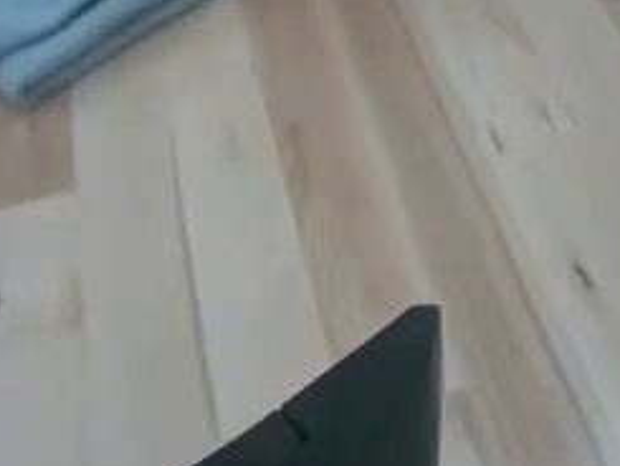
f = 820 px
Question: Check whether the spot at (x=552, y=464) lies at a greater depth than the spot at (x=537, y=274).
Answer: no

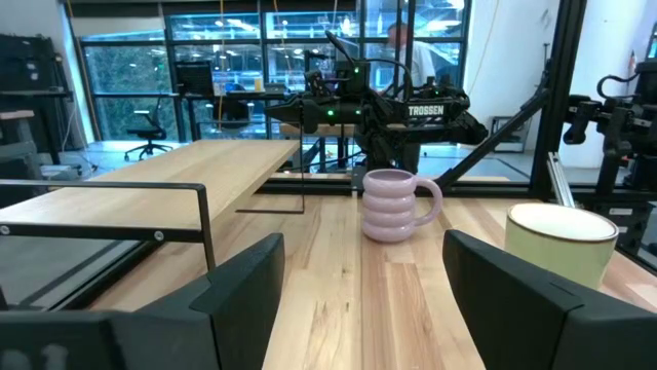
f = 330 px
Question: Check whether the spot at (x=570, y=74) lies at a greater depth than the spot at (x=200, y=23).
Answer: no

